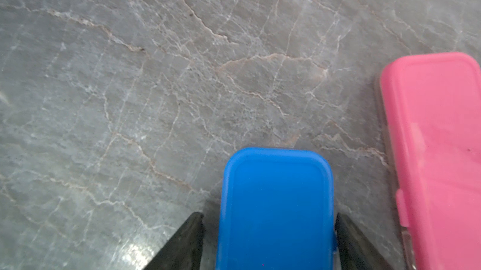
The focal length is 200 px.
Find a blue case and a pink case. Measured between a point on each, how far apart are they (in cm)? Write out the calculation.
Blue case: pixel (276, 217), depth ~ 8.1 cm
Pink case: pixel (457, 207), depth ~ 8.8 cm
Difference across the image ~ 8.0 cm
Depth difference = 8.8 - 8.1 = 0.7 cm
Distance = sqrt(difference across the image**2 + depth difference**2) = sqrt(8.0**2 + 0.7**2) = 8.0 cm
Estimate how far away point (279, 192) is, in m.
0.083
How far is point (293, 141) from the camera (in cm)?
10.7
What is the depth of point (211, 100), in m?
0.109
